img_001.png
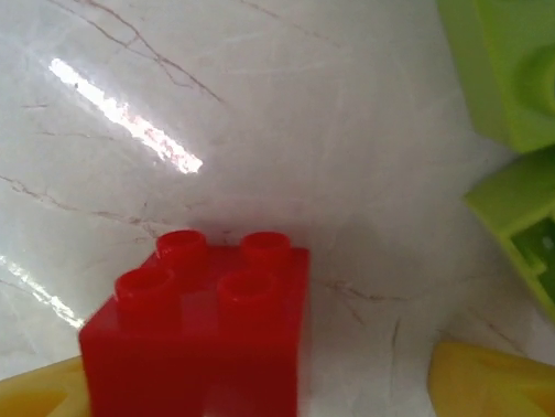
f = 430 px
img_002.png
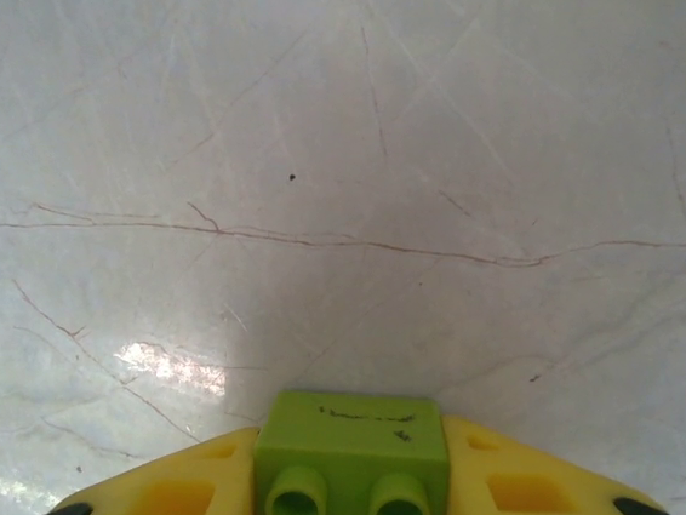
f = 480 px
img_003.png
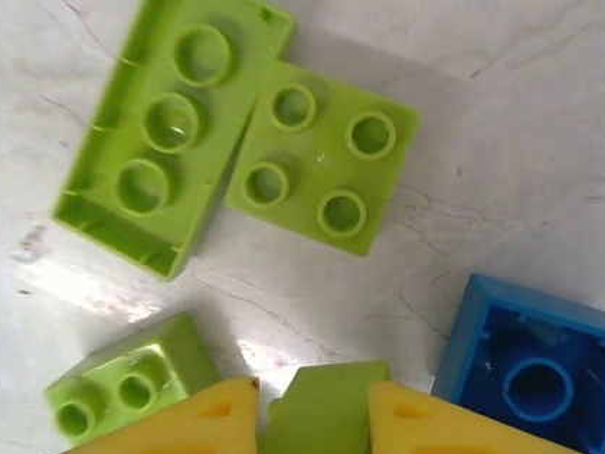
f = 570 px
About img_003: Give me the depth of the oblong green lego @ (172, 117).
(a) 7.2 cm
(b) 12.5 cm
b
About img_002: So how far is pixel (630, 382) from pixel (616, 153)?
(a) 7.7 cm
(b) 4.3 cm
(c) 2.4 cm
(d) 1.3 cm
b
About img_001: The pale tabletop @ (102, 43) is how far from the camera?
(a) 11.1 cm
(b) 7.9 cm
b
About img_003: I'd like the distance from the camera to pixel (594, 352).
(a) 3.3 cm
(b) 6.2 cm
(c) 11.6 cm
c
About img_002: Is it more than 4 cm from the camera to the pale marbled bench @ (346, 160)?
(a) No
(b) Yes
b
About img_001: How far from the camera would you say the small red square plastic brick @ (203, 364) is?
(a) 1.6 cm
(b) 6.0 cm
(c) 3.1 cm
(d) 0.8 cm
b
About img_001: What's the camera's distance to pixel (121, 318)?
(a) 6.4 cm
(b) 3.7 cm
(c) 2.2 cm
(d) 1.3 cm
a
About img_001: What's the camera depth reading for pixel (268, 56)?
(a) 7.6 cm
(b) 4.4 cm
a
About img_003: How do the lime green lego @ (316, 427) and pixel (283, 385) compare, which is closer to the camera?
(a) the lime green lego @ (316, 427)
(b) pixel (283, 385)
a
